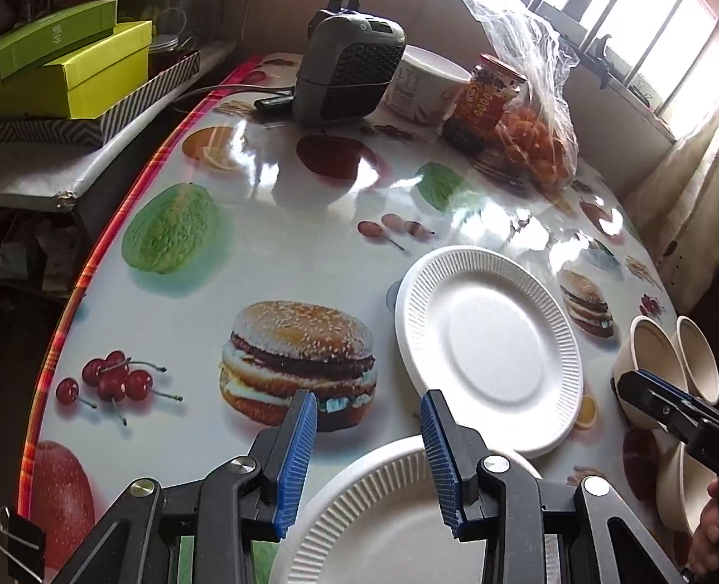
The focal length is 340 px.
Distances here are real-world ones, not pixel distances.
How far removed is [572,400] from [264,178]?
0.32 m

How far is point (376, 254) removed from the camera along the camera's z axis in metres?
0.27

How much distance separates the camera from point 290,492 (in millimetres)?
73

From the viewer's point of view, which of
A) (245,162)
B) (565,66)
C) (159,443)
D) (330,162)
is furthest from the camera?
(565,66)

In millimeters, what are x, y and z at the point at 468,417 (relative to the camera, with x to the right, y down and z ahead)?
(69, 79, 201)

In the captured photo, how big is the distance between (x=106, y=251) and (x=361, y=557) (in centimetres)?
25.9

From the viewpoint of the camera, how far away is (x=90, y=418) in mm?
142

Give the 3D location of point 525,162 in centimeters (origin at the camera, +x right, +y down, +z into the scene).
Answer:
(23.3, -18.7, 42.2)

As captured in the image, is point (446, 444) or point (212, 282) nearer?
point (446, 444)

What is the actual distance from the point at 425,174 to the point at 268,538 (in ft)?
1.17

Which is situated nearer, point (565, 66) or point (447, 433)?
point (447, 433)

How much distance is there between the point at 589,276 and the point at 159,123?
587 millimetres

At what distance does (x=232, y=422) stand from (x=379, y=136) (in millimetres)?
339

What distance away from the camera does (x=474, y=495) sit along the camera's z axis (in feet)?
0.22

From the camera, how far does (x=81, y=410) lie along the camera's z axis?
0.466 feet

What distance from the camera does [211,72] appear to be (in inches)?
18.39

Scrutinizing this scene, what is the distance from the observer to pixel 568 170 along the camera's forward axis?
16.66 inches

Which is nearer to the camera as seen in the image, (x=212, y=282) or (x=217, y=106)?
(x=212, y=282)

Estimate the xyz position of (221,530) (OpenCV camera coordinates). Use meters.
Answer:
(-0.028, 0.047, 0.052)

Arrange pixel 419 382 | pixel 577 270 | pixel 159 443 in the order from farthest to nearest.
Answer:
pixel 577 270 → pixel 419 382 → pixel 159 443

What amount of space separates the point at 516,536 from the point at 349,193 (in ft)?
0.94

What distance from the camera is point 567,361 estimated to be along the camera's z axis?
0.25 meters

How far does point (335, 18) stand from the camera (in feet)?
0.80
